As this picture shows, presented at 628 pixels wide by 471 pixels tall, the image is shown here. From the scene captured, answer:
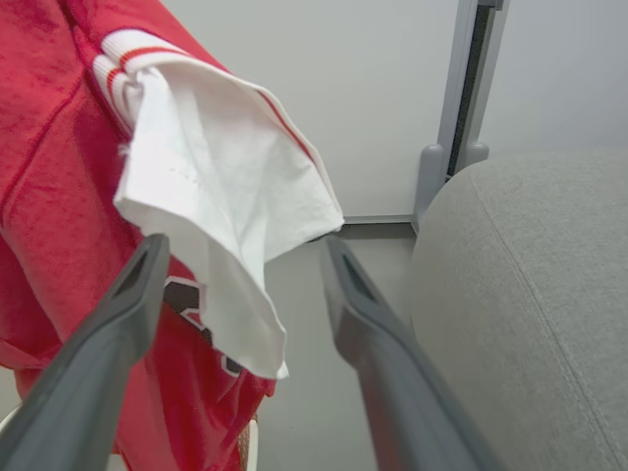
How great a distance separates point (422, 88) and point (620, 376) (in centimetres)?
57.4

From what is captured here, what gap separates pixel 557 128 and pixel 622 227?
0.49m

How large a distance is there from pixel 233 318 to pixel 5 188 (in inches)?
3.13

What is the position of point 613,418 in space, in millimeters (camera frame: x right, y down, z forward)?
(173, 106, 246)

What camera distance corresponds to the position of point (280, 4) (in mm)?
616

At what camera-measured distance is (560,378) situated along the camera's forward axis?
10.96 inches

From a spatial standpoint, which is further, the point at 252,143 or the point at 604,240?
the point at 604,240

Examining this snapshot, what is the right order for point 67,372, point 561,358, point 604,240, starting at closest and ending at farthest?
point 67,372 < point 561,358 < point 604,240

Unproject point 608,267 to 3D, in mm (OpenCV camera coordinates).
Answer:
(222, 24, 325)

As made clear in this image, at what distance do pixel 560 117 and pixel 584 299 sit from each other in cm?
57.7

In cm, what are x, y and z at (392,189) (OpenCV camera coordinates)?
(16.1, -9.9, 84.4)

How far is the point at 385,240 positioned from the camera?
0.95 metres

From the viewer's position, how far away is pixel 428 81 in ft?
2.32

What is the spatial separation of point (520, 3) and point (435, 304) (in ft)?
1.67

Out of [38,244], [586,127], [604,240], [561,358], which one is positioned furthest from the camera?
[586,127]

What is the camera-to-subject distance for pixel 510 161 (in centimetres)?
49.7

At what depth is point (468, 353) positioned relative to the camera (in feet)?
1.23

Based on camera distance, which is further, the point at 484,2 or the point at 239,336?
the point at 484,2

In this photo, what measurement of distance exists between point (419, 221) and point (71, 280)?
2.690 ft

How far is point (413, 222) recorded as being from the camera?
2.926 feet

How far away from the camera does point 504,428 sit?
0.991 feet

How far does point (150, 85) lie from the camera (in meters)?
0.10
